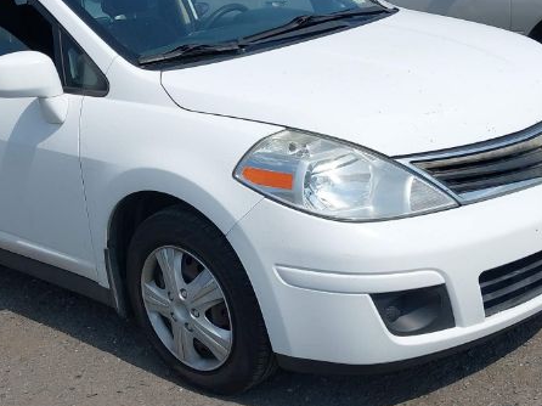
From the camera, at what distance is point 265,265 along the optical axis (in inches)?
122

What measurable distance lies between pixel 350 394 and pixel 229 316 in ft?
1.86

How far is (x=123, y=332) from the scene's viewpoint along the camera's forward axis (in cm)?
423

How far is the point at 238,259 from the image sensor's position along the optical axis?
3.21 m

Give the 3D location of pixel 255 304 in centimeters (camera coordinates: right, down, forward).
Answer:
(-5, 34, 321)

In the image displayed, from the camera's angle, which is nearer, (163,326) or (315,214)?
(315,214)

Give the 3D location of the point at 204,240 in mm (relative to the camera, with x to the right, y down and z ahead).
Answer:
(-229, 128, 3263)

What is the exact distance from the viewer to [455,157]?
3.12 meters

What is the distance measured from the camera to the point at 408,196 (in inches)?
120

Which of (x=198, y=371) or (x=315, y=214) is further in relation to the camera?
(x=198, y=371)

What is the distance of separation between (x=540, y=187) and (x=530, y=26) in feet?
12.7

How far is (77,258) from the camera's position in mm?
3893

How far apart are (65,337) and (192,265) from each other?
1.11 metres

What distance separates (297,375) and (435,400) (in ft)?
1.79

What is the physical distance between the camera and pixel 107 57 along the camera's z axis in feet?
12.0

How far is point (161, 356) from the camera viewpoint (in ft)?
12.2

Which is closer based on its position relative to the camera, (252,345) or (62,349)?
(252,345)

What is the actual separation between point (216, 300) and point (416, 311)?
71 cm

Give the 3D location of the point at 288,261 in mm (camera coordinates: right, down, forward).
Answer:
(55, 189, 3051)

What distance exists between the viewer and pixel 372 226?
299cm

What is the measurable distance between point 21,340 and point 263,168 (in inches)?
69.9
